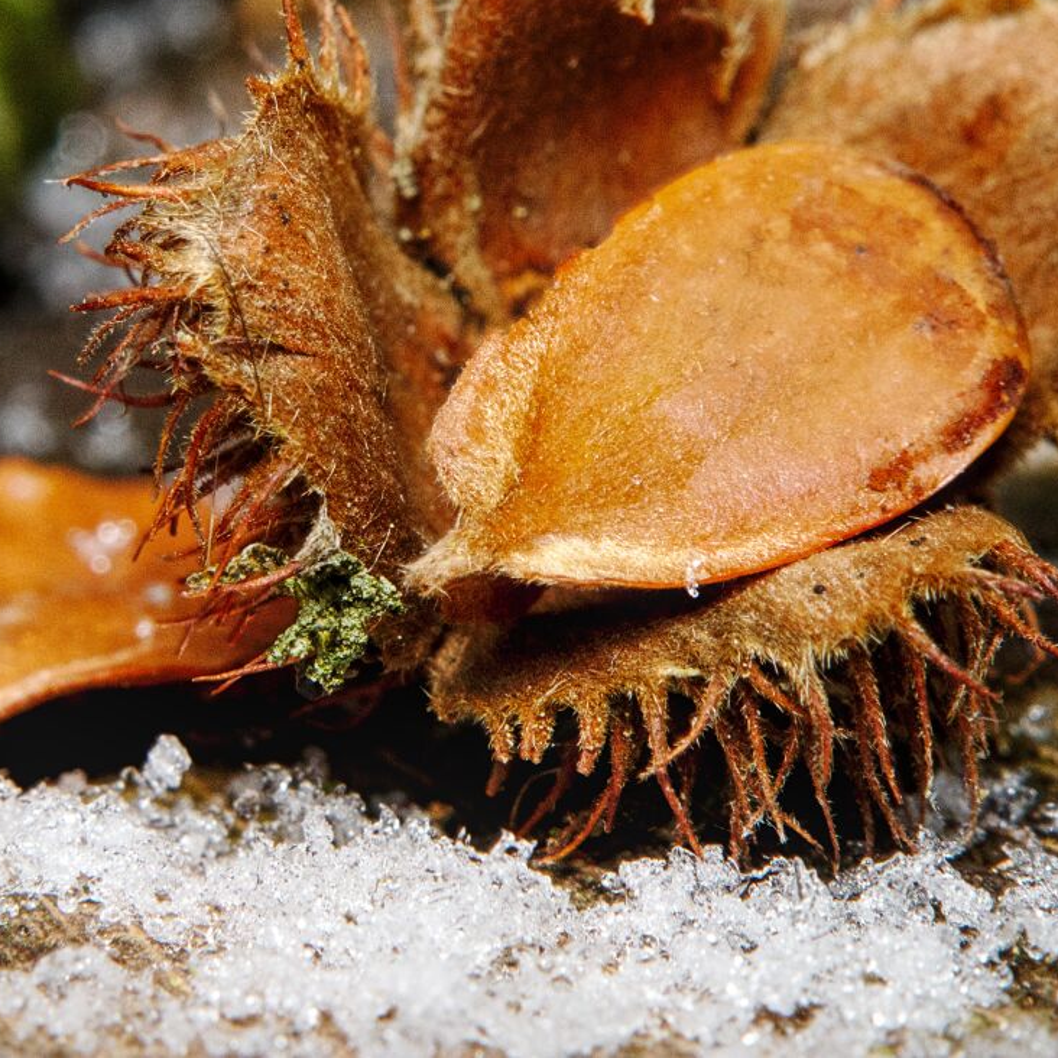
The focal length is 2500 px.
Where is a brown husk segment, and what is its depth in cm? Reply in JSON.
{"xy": [771, 680], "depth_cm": 6.9}
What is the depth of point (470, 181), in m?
0.079
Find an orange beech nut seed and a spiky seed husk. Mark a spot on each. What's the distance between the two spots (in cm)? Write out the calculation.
Orange beech nut seed: pixel (729, 379), depth: about 7.2 cm
Spiky seed husk: pixel (544, 165), depth: about 8.0 cm
Gap across the image: about 0.8 cm
Depth gap = 8.0 - 7.2 = 0.8 cm
Distance = sqrt(gap across the image^2 + depth gap^2) = sqrt(0.8^2 + 0.8^2) = 1.1 cm
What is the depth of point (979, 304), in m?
0.072
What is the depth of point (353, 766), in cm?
7.7
